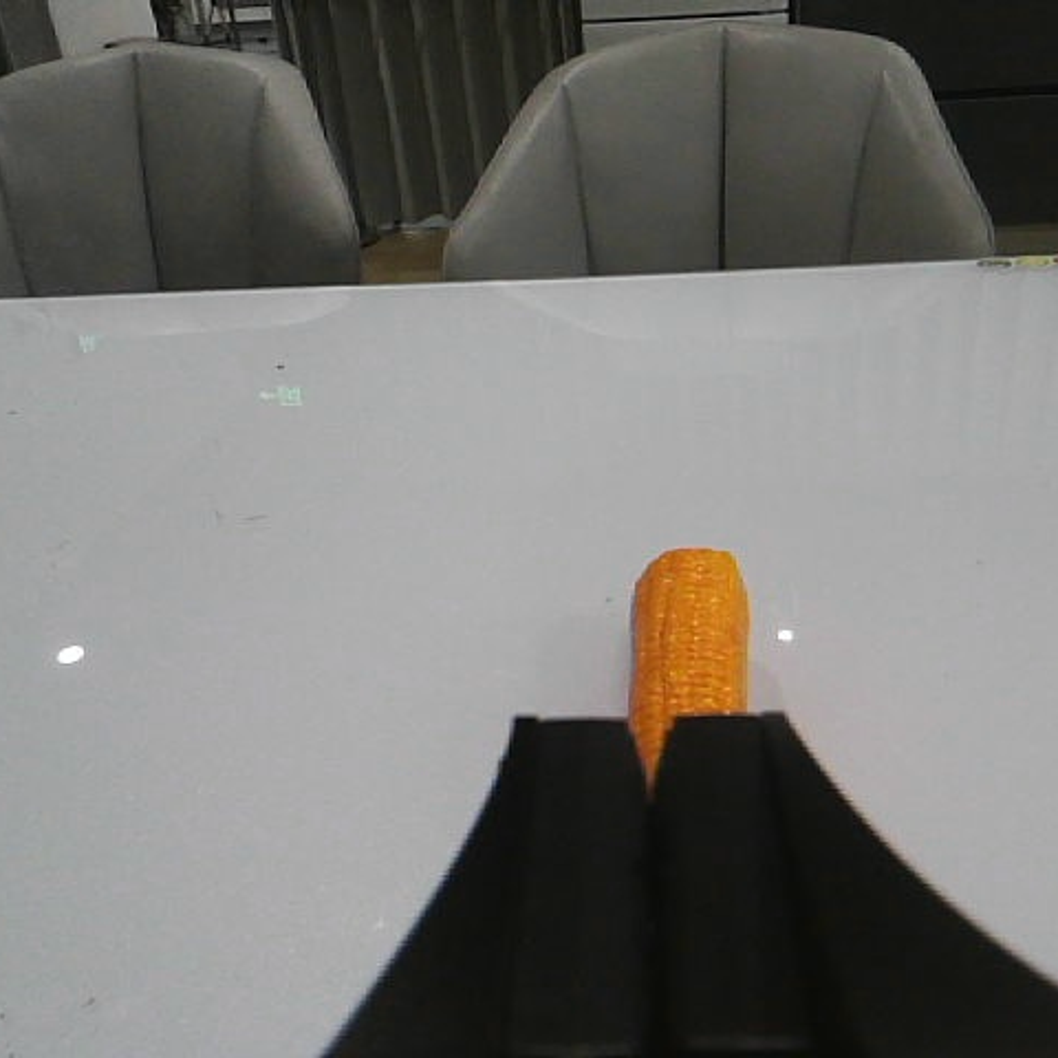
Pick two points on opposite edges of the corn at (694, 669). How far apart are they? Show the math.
Real size ≈ 3.8 cm
Opposite edges: (634, 667), (748, 671)
Apparent size = sqrt((748 - 634)^2 + (671 - 667)^2) = 114 px
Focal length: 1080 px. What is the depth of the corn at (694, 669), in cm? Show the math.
Distance = focal length * real size / apparent size = 1080 * 3.8 / 114 = 36.0 cm
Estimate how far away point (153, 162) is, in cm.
115.8
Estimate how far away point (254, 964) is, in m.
0.309
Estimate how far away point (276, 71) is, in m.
1.138
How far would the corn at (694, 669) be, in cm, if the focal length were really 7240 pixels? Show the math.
Distance = focal length * real size / apparent size = 7240 * 3.8 / 114 = 241.3 cm
